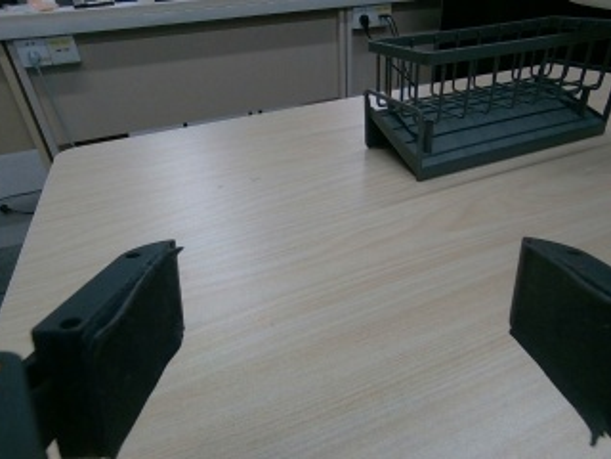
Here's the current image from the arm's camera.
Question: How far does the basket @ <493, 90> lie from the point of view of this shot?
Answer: 40.5 centimeters

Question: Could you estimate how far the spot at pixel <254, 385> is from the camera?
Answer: 19.3 centimeters

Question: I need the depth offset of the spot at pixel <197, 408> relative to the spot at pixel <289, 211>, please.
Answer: -14.7 centimeters

